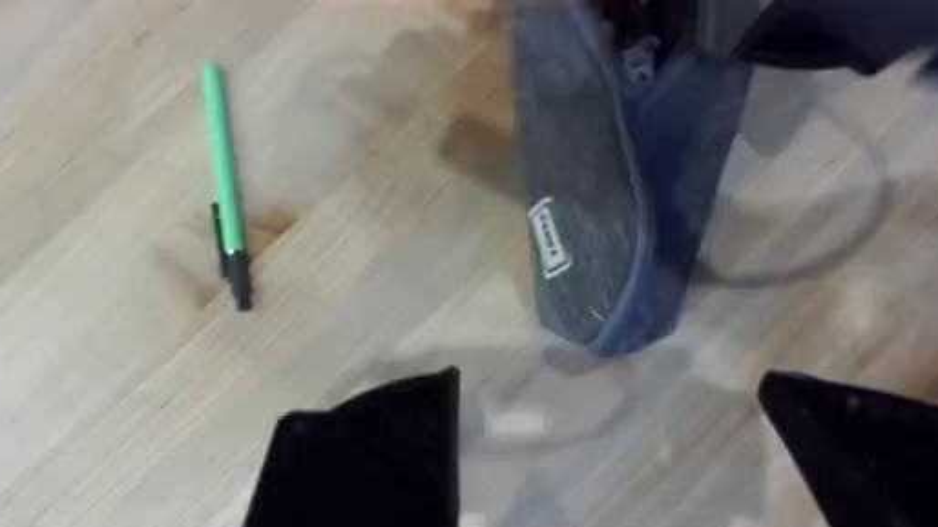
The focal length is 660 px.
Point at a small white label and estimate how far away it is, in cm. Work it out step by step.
Position in the image: (553, 256)
Edge pixels: (539, 200), (559, 275)
Size in pixels = √((559 − 539)² + (275 − 200)²) = 78 px
Physical size ≈ 3.9 cm
Distance from the camera = focal length × physical size / size in pixels = 660 × 3.9 / 78 = 33.0 cm
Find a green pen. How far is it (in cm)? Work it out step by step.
Position in the image: (225, 210)
Edge pixels: (207, 64), (240, 308)
Size in pixels = √((240 − 207)² + (308 − 64)²) = 246 px
Physical size ≈ 14.3 cm
Distance from the camera = focal length × physical size / size in pixels = 660 × 14.3 / 246 = 38.4 cm
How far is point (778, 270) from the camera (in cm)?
36.5
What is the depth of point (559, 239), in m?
0.32
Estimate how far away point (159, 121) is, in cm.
38.5
